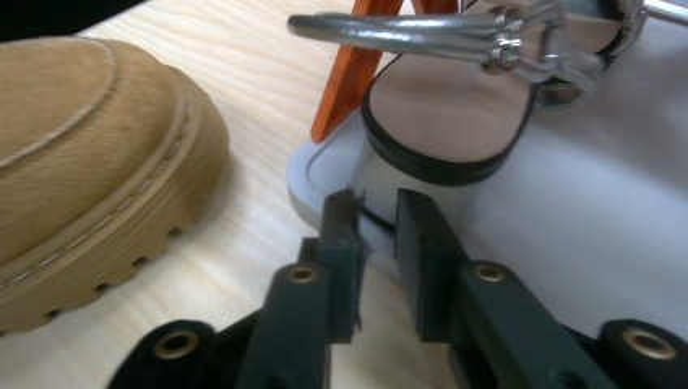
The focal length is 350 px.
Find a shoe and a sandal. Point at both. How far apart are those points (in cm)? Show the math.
Shoe: pixel (112, 130), depth ≈ 11.5 cm
Sandal: pixel (469, 106), depth ≈ 11.1 cm
Difference across the image ≈ 11.6 cm
Depth difference = 11.5 - 11.1 = 0.4 cm
Distance = √(difference across the image² + depth difference²) = √(11.6² + 0.4²) = 11.6 cm
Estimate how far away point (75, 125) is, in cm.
10.9
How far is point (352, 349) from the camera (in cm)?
12.9
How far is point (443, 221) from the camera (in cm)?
8.5
